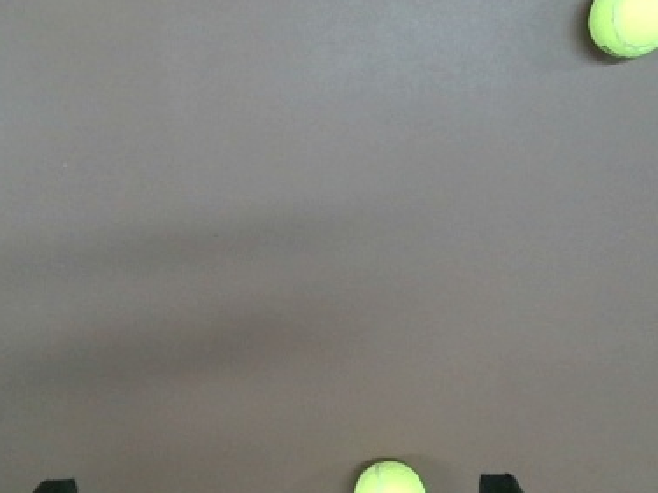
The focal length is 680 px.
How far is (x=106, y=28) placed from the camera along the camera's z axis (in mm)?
604

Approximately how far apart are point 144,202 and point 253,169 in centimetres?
10.8

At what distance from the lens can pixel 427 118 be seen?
2.023 feet

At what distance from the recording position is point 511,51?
604 millimetres

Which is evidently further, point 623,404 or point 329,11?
point 623,404

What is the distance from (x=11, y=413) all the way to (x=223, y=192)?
1.034ft

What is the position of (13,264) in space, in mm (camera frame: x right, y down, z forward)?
(-304, 17, 649)

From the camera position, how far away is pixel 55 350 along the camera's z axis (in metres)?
0.666

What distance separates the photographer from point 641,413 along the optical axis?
2.203ft

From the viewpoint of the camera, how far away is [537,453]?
2.238 ft

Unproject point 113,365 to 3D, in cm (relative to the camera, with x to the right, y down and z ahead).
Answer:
(-21.3, 11.8, 66.9)

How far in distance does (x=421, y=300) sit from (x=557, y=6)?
0.292 meters

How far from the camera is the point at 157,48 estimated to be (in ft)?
1.991

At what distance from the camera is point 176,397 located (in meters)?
0.674

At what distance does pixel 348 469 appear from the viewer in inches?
27.07

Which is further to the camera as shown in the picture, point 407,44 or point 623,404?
point 623,404

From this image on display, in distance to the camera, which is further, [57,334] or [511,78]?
[57,334]

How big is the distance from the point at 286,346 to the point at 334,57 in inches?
10.88

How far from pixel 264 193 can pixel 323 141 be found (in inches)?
2.90

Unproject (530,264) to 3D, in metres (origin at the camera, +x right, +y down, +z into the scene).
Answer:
(0.191, 0.016, 0.643)

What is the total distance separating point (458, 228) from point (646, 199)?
176mm
